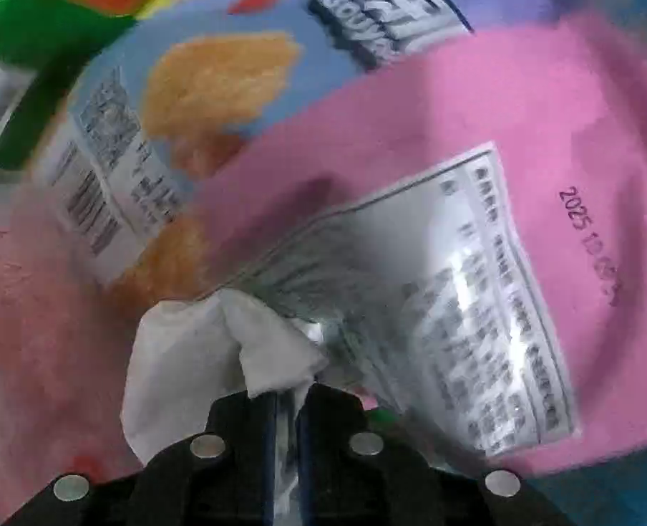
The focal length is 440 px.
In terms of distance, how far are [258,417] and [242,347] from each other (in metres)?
0.016

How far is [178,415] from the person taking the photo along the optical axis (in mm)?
101

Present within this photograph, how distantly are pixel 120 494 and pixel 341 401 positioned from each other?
5.2 centimetres

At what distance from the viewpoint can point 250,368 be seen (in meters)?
0.095

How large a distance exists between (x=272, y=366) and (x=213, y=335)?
15 millimetres

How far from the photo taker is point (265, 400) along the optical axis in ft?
0.309

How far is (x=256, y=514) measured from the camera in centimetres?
6.4

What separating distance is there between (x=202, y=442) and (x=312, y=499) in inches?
0.93

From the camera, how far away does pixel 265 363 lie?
3.72 inches

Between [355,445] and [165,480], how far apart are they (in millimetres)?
36

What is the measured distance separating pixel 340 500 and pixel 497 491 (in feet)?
0.095

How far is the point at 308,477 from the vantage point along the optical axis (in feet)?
0.244

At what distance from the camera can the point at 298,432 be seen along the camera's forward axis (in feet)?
0.294

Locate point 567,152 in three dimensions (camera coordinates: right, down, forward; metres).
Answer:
(0.051, -0.022, 0.080)

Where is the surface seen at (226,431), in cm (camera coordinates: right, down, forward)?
(-2.0, 3.5, 8.6)

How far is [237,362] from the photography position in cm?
10.0

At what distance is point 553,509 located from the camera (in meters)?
0.062

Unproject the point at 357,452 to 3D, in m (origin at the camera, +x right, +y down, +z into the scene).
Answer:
(0.007, 0.036, 0.078)
